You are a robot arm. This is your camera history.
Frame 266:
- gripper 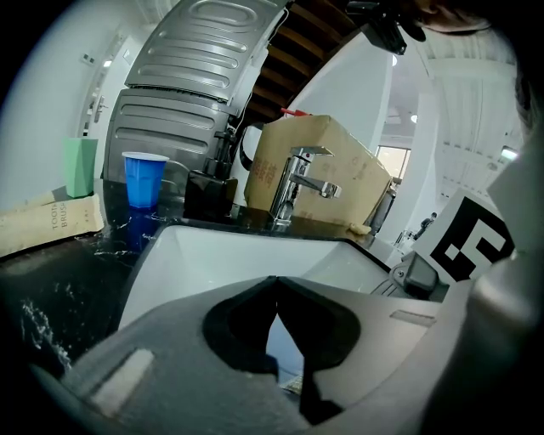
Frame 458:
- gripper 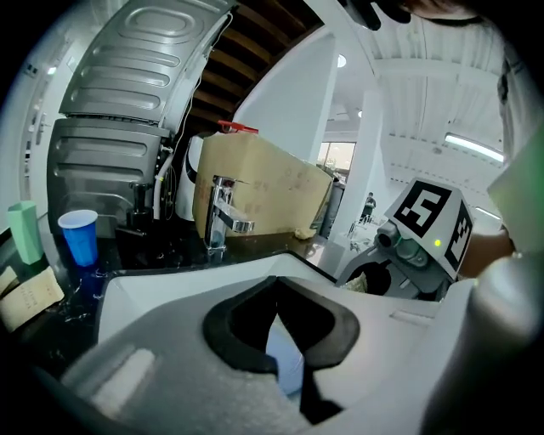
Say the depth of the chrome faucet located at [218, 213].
Its depth is about 236 mm.
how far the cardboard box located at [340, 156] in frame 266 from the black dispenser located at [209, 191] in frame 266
Best guess: 359 mm.
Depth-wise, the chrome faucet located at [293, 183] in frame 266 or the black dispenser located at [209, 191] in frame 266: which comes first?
The closer one is the black dispenser.
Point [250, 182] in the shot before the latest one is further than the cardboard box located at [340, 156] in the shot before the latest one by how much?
352 mm farther.
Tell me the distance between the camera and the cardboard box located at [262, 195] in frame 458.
Around 398 mm.
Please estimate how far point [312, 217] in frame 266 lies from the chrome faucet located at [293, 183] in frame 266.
Somewhere around 195 mm.
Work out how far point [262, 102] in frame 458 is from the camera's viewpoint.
It's about 1193 mm away.
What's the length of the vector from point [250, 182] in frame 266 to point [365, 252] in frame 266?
About 614 mm.
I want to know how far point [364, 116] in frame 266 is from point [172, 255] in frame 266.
The distance is about 1201 mm.
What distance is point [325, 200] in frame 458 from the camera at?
It's about 707 mm away.
